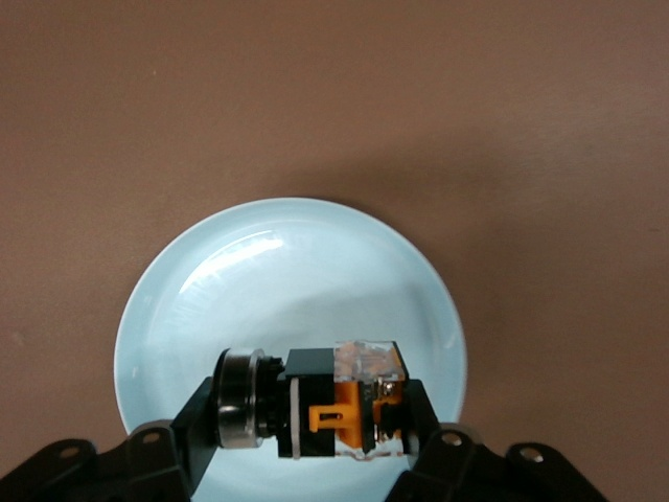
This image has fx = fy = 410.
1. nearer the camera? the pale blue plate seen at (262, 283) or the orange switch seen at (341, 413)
The orange switch.
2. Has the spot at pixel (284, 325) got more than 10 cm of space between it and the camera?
Yes.
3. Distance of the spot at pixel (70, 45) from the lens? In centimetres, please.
Approximately 21.1 cm.
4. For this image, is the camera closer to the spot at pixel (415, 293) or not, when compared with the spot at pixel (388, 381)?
No.
